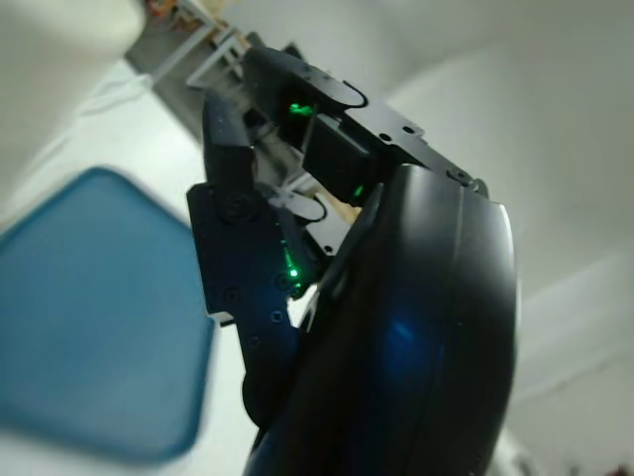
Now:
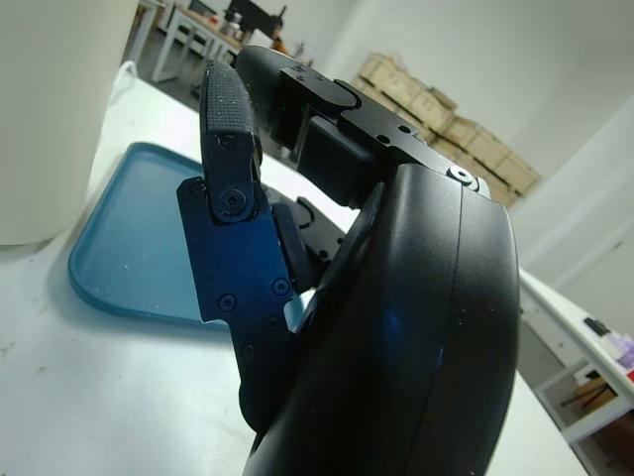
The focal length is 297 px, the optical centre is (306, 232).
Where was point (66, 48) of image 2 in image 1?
out of view
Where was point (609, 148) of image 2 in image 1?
[572, 300]
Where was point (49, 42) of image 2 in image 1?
out of view
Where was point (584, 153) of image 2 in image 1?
[548, 296]
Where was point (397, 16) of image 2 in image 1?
[422, 117]
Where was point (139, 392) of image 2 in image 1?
out of view
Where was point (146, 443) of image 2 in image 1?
out of view
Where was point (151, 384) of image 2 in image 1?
out of view
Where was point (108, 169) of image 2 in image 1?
[44, 187]
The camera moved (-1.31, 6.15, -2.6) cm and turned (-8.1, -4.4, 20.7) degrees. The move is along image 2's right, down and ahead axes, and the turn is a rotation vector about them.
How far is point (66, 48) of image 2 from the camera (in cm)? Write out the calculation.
In image 1: out of view, so can't triangulate
Estimated depth ≈ 12.9 cm
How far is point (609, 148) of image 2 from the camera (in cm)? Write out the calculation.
In image 1: (572, 300)
Lens distortion: too large to triangulate
Estimated depth ≈ 269.4 cm
